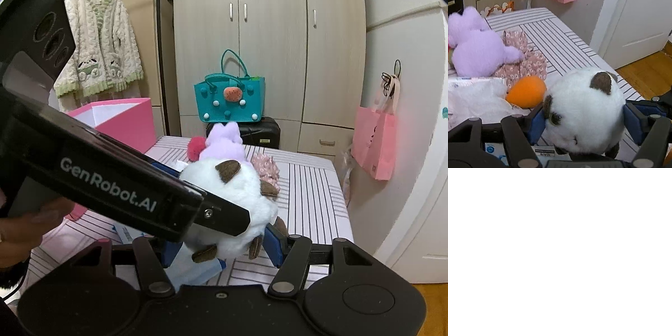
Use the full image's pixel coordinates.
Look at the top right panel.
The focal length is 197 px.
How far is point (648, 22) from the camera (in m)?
1.19
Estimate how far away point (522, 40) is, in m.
0.28
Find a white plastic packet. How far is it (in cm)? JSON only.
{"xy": [474, 96], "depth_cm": 17.2}
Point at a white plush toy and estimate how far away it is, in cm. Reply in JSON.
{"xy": [585, 112], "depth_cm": 12.8}
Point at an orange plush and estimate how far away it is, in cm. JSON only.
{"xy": [527, 92], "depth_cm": 22.1}
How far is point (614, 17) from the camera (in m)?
0.93
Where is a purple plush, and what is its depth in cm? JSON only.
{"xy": [477, 49], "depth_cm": 22.1}
